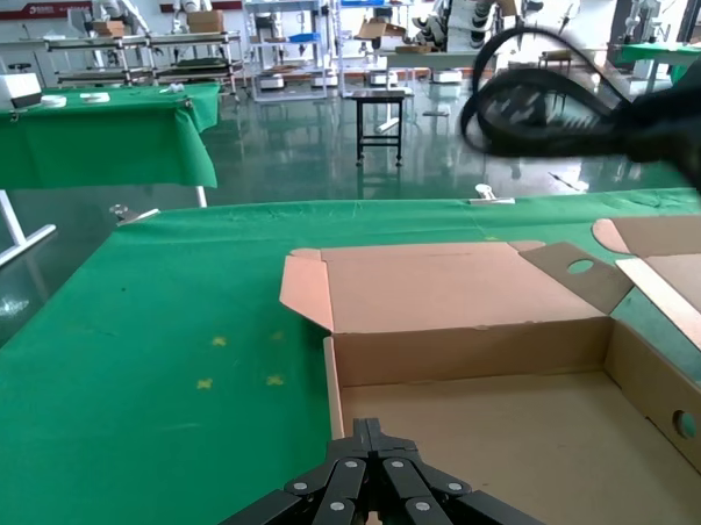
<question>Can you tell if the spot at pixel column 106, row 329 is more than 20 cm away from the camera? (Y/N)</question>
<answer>Y</answer>
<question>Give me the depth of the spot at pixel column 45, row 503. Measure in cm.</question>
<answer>Depth: 29.2 cm.</answer>
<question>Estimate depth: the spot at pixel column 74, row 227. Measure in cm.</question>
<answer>Looks like 256.9 cm.</answer>
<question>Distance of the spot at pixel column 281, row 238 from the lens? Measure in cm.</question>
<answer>Roughly 67.2 cm.</answer>
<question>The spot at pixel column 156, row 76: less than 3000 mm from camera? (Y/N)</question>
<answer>N</answer>
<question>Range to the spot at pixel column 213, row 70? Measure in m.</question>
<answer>4.590 m.</answer>
